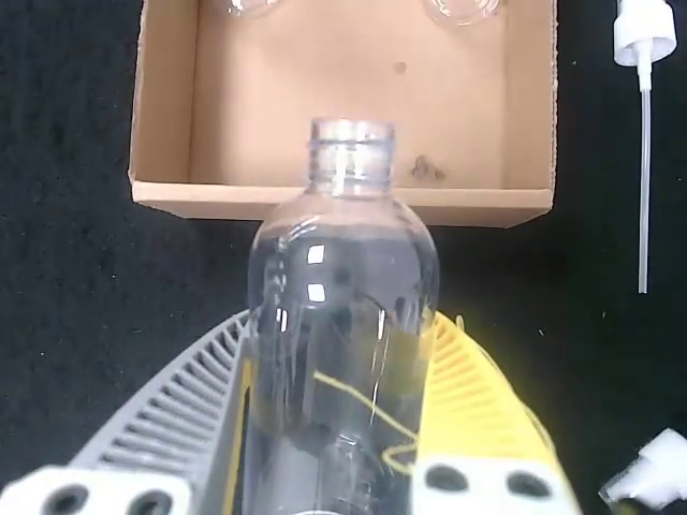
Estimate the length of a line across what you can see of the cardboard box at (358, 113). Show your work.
Physical span ~ 16.0 cm
Edge pixels: (134, 113), (555, 113)
Span in the image = 555 - 134 = 421 px
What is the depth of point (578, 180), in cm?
22.2
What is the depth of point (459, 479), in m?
0.076
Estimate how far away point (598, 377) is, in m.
0.212
